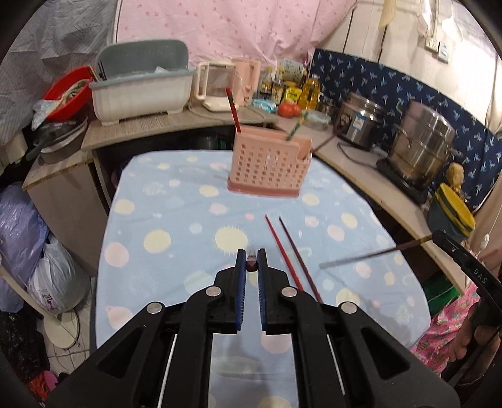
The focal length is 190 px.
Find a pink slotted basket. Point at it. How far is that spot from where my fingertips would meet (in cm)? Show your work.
Where the fingertips would meet: pixel (251, 254), depth ≈ 13.1 cm
Pink slotted basket: pixel (270, 166), depth ≈ 43.1 cm
Forward = object depth - fingertip depth = 43.1 - 13.1 = 30.0 cm
Right of the fingertips ≈ 4.4 cm
Down from the fingertips ≈ -11.9 cm
Straight-line distance = √(forward² + right² + down²) = √(30.0² + 4.4² + (-11.9)²) = 32.6 cm
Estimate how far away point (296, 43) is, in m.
0.950
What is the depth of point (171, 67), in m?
0.654
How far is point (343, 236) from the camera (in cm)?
42.0
